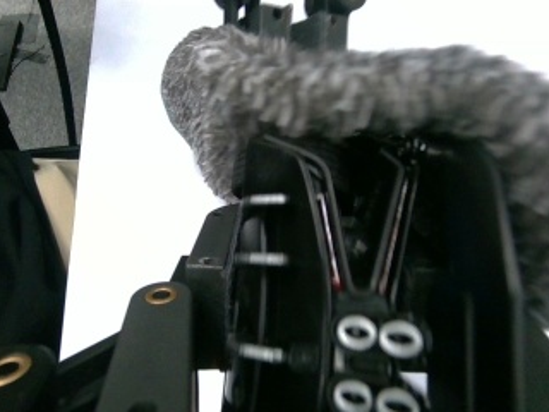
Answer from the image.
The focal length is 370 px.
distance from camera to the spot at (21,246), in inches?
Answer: 10 inches
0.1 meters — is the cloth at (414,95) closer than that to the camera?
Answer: yes
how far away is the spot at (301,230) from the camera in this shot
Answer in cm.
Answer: 7 centimeters
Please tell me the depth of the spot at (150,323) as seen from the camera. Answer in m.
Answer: 0.06 meters
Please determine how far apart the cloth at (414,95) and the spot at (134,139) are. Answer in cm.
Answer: 19 centimeters
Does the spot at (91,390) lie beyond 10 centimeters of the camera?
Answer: no
